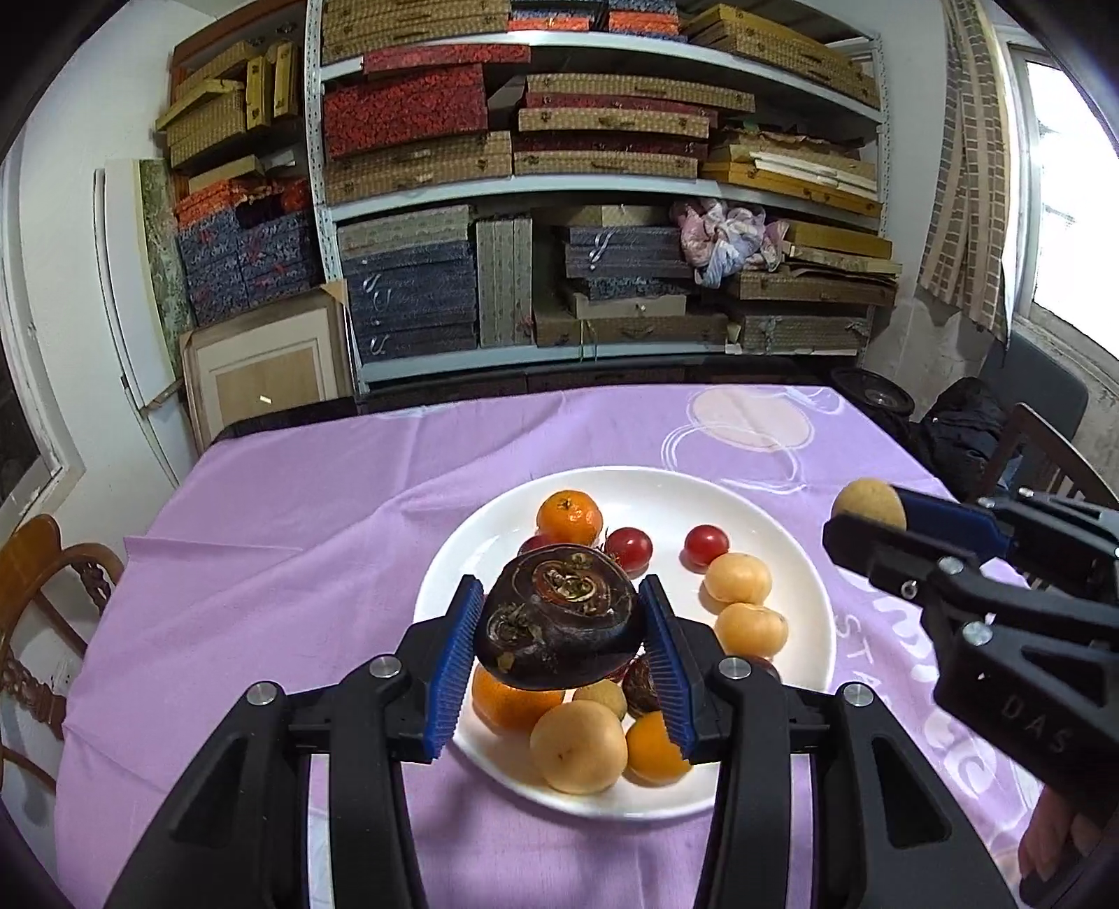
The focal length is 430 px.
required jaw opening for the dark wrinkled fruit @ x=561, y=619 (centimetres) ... 4.2
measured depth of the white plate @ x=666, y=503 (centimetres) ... 33.1
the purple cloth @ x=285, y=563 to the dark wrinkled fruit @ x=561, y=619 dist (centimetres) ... 28.6
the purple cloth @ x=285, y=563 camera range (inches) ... 11.1
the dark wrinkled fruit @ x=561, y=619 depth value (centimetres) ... 10.0
